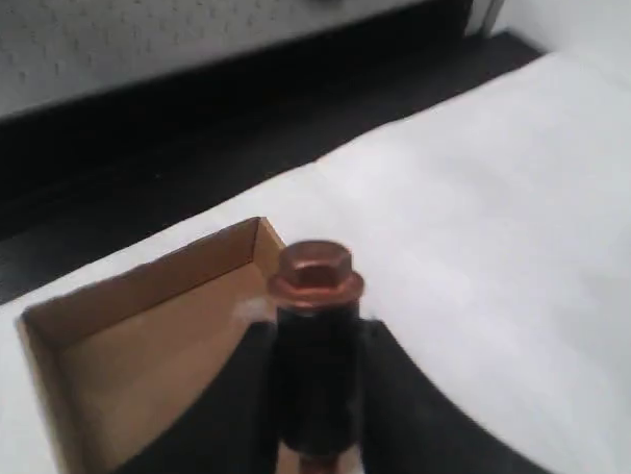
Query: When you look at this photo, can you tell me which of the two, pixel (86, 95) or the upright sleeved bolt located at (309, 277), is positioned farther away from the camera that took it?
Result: It would be pixel (86, 95).
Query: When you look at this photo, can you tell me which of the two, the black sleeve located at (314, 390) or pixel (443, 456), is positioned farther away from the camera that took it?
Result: It would be the black sleeve located at (314, 390).
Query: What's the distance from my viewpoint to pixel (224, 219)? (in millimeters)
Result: Estimated at 401 mm.
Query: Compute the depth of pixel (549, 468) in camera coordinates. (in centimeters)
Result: About 32.1 cm.
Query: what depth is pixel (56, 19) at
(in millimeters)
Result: 441 mm.
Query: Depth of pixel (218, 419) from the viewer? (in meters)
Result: Looks like 0.079 m.
